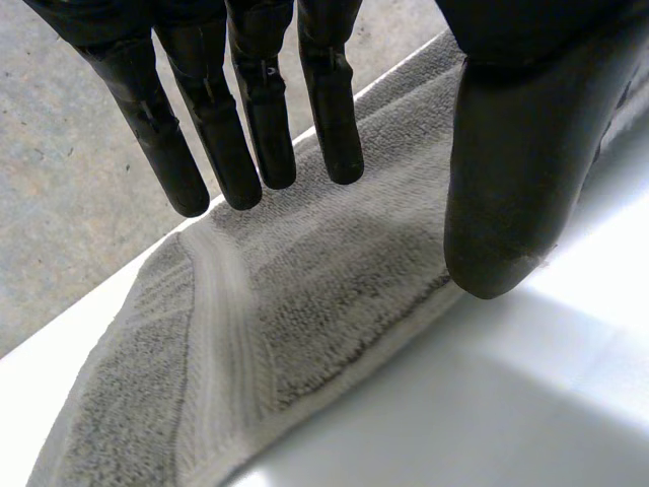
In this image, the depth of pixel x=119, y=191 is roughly 52.2 cm.
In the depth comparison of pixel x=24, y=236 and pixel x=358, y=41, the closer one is pixel x=24, y=236.
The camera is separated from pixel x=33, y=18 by 45.6 cm.
